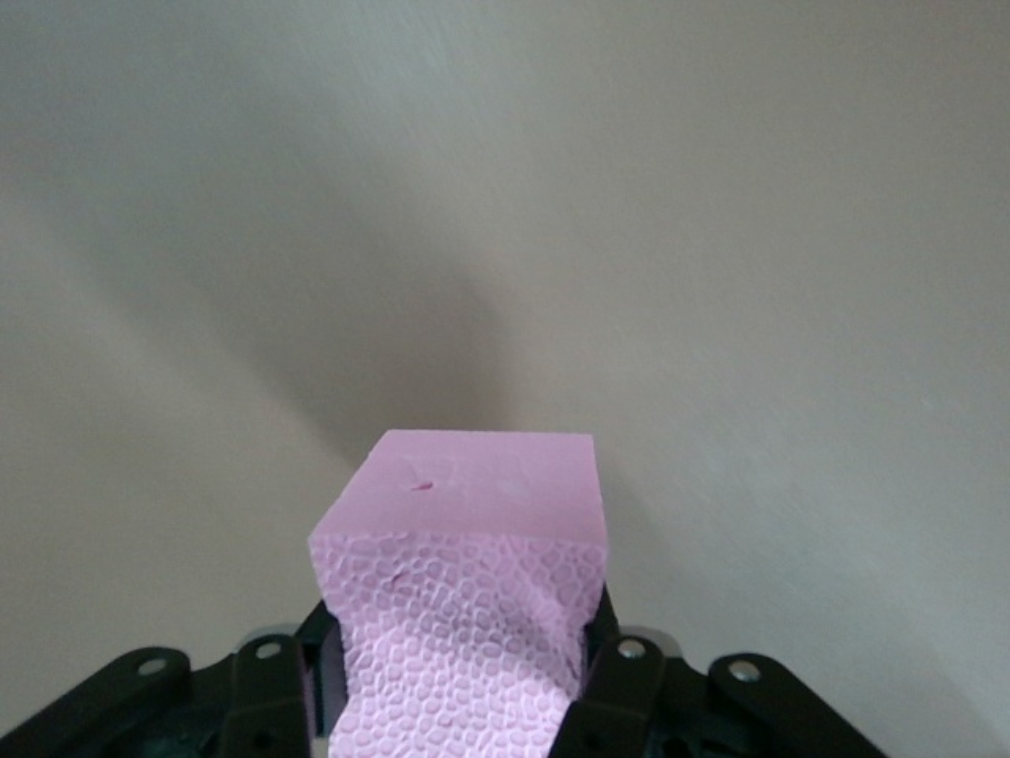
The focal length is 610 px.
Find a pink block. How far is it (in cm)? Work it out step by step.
Position in the image: (461, 545)
Opposite edges: (322, 594), (600, 594)
Size in the image = 600 - 322 = 278 px
Real size ≈ 5.7 cm
Distance = focal length * real size / size in the image = 610 * 5.7 / 278 = 12.5 cm
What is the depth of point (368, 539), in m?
0.119
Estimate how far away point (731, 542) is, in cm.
25.2
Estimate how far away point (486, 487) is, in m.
0.139
